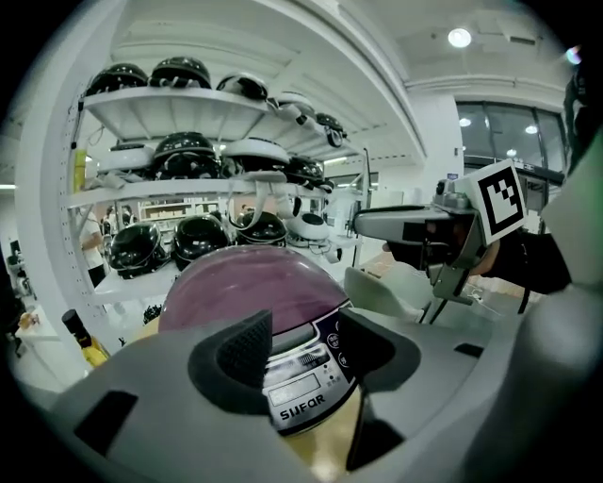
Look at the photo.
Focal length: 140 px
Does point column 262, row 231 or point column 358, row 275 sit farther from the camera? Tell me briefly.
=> Point column 262, row 231, it's more distant.
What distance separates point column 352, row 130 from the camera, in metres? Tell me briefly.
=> The depth is 2.384 meters.
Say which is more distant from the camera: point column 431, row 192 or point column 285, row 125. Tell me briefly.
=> Point column 431, row 192 is deeper.
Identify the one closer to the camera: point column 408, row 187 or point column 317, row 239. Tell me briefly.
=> Closer: point column 317, row 239
